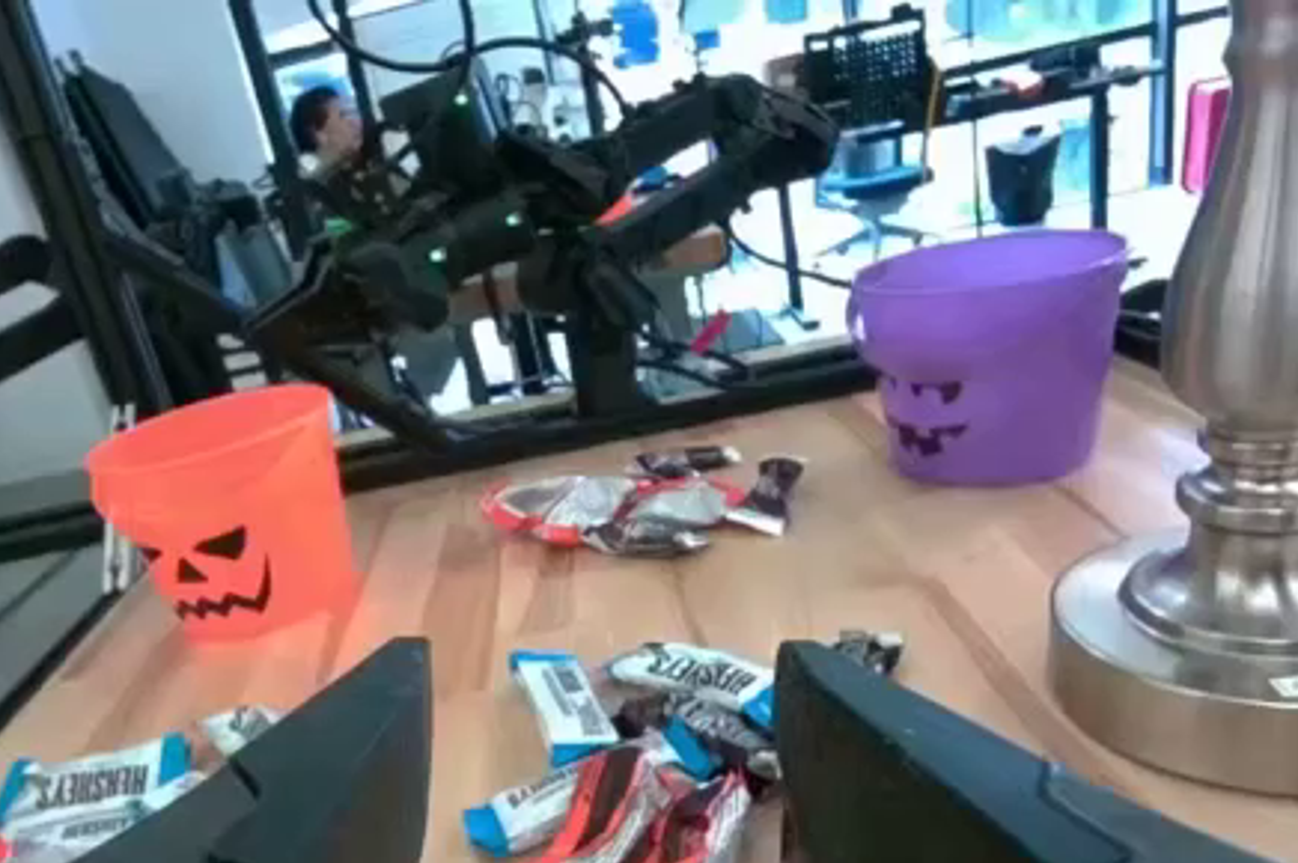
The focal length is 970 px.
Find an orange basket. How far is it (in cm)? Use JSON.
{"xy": [215, 480], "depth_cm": 51.9}
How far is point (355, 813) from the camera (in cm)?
7.4
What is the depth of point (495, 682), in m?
0.458
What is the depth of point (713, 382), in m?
0.786
